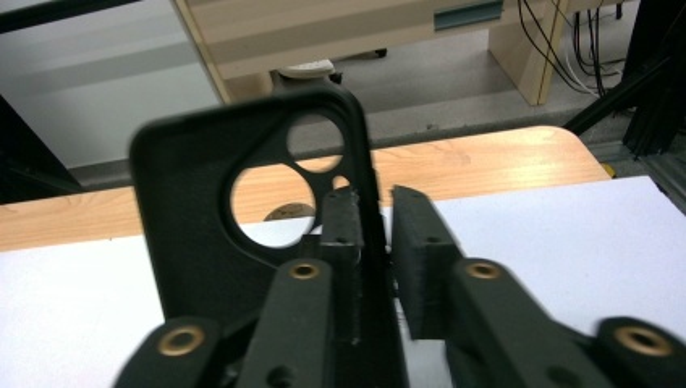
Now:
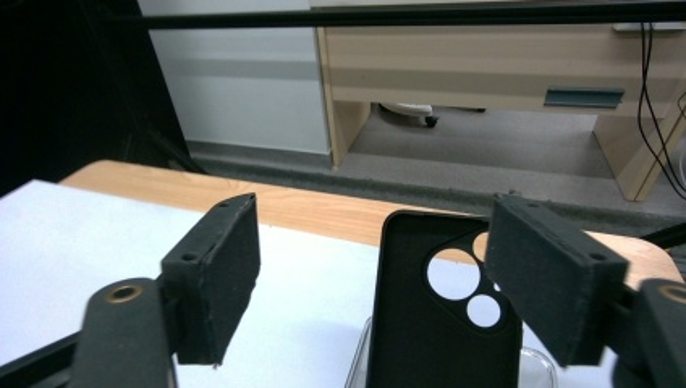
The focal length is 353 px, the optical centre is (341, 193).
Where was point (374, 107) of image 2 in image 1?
[275, 79]
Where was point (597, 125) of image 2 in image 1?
[490, 41]
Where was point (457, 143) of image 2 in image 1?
[366, 93]
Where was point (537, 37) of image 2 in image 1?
out of view
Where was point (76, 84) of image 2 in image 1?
out of view
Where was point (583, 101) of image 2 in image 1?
[469, 17]
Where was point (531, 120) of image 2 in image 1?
[431, 53]
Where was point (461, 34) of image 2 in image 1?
out of view
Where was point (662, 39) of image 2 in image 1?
out of view
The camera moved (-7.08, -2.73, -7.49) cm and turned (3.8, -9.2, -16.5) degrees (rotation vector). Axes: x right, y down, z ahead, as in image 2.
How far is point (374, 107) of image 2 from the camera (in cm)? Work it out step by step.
In image 1: (275, 79)
Lens distortion: small
With the camera's turn undone = (275, 79) rotated by (-3.8, 9.2, 16.5) degrees = (363, 99)
Disparity in x = 363 - 374 = -11 px
Pixels from centre = 363 - 341 = 22 px
Depth = (focal length · move right - pixels from centre · move ahead) / disparity = (353 · (-7.08) - 22 · (-7.49)) / (-11) = (-2499.24 - (-164.78)) / (-11) = -2334.46 / (-11) = 212.2 cm
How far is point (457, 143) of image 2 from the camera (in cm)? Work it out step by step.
In image 1: (366, 93)
Lens distortion: small
With the camera's turn undone = (366, 93) rotated by (-3.8, 9.2, 16.5) degrees = (447, 134)
Disparity in x = 447 - 457 = -10 px
Pixels from centre = 447 - 341 = 106 px
Depth = (focal length · move right - pixels from centre · move ahead) / disparity = (353 · (-7.08) - 106 · (-7.49)) / (-10) = (-2499.24 - (-793.94)) / (-10) = -1705.3 / (-10) = 170.5 cm
